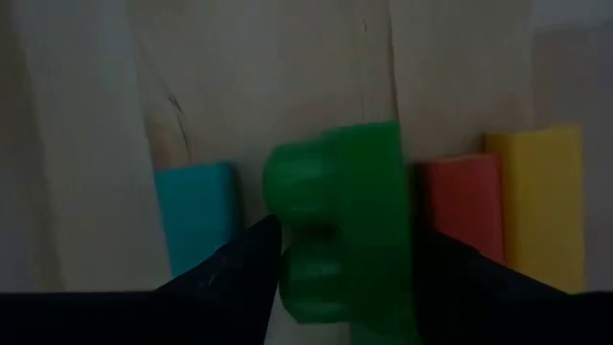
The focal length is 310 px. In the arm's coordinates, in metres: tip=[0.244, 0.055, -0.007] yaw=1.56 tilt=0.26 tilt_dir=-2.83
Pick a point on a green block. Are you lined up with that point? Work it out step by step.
Green block: pixel (340, 225)
Spot straight below the gripper: (339, 227)
Offset right in the picture ≈ 0.000 m
Offset up in the picture ≈ 0.007 m
Picture right, in the arm's axes = (cos(yaw), sin(yaw)) = (cos(1.56), sin(1.56)) = (0.011, 1.000)
Picture up, in the arm's axes = (-sin(yaw), cos(yaw)) = (-1.000, 0.011)
Move = offset right · picture right + offset up · picture up = 0.000 · (0.011, 1.000) + 0.007 · (-1.000, 0.011) = (-0.007, 0.000) m
Goal = tip + move = (0.244, 0.055) + (-0.007, 0.000) = (0.237, 0.055) m
Length of the move = √((-0.007)² + 0.000²) = 0.007 m
Lined up (within 0.02 m)? 0.007 < 0.02, so yes
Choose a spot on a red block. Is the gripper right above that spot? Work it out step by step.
Red block: pixel (465, 211)
Spot straight below the gripper: (339, 227)
Offset right in the picture ≈ 0.039 m
Offset up in the picture ≈ 0.008 m
Picture right, in the arm's axes = (cos(yaw), sin(yaw)) = (cos(1.56), sin(1.56)) = (0.011, 1.000)
Picture up, in the arm's axes = (-sin(yaw), cos(yaw)) = (-1.000, 0.011)
Move = offset right · picture right + offset up · picture up = 0.039 · (0.011, 1.000) + 0.008 · (-1.000, 0.011) = (-0.008, 0.039) m
Goal = tip + move = (0.244, 0.055) + (-0.008, 0.039) = (0.236, 0.094) m
Length of the move = √((-0.008)² + 0.039²) = 0.040 m
Lined up (within 0.02 m)? 0.040 ≥ 0.02, so no
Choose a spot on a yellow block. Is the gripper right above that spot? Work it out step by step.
Yellow block: pixel (536, 201)
Spot straight below the gripper: (339, 227)
Offset right in the picture ≈ 0.063 m
Offset up in the picture ≈ 0.012 m
Picture right, in the arm's axes = (cos(yaw), sin(yaw)) = (cos(1.56), sin(1.56)) = (0.011, 1.000)
Picture up, in the arm's axes = (-sin(yaw), cos(yaw)) = (-1.000, 0.011)
Move = offset right · picture right + offset up · picture up = 0.063 · (0.011, 1.000) + 0.012 · (-1.000, 0.011) = (-0.011, 0.063) m
Goal = tip + move = (0.244, 0.055) + (-0.011, 0.063) = (0.233, 0.118) m
Length of the move = √((-0.011)² + 0.063²) = 0.064 m
Lined up (within 0.02 m)? 0.064 ≥ 0.02, so no
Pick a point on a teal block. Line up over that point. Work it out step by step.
Teal block: pixel (197, 216)
Spot straight below the gripper: (339, 227)
Offset right in the picture ≈ -0.047 m
Offset up in the picture ≈ 0.005 m
Picture right, in the arm's axes = (cos(yaw), sin(yaw)) = (cos(1.56), sin(1.56)) = (0.011, 1.000)
Picture up, in the arm's axes = (-sin(yaw), cos(yaw)) = (-1.000, 0.011)
Move = offset right · picture right + offset up · picture up = -0.047 · (0.011, 1.000) + 0.005 · (-1.000, 0.011) = (-0.006, -0.047) m
Goal = tip + move = (0.244, 0.055) + (-0.006, -0.047) = (0.238, 0.008) m
Length of the move = √((-0.006)² + (-0.047)²) = 0.047 m
Lined up before moving (within 0.02 m)? 0.047 ≥ 0.02, so no
